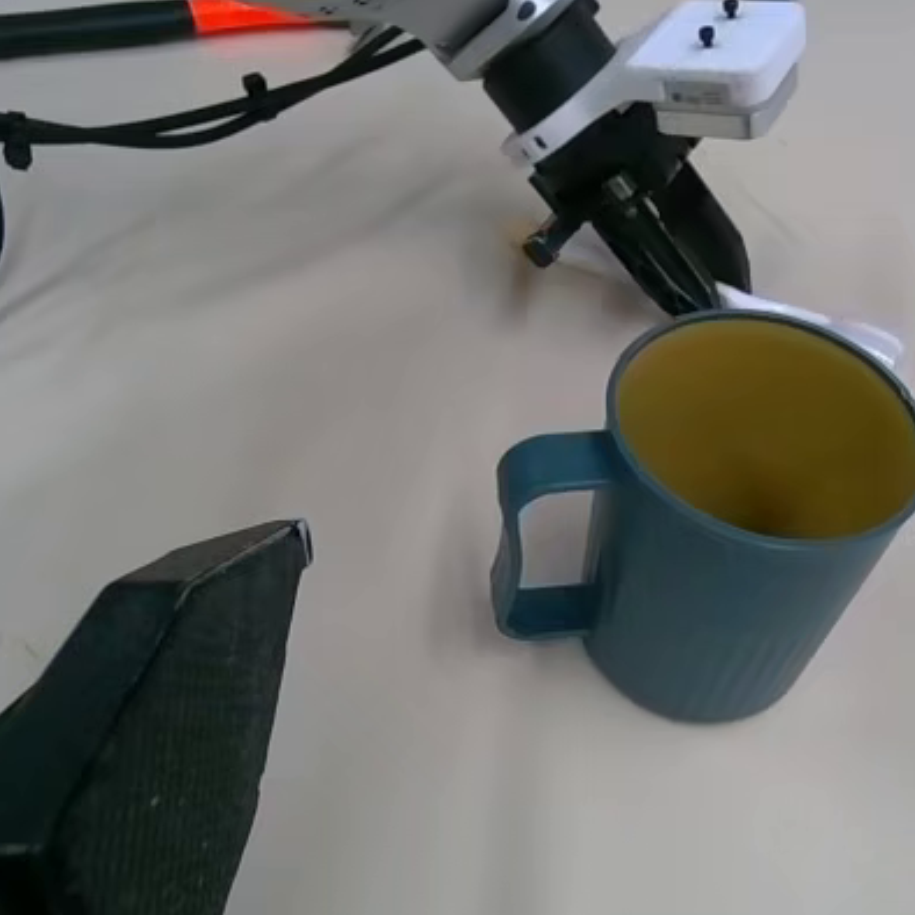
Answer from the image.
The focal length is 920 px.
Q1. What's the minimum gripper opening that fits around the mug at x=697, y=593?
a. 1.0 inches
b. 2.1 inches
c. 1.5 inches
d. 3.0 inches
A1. d. 3.0 inches

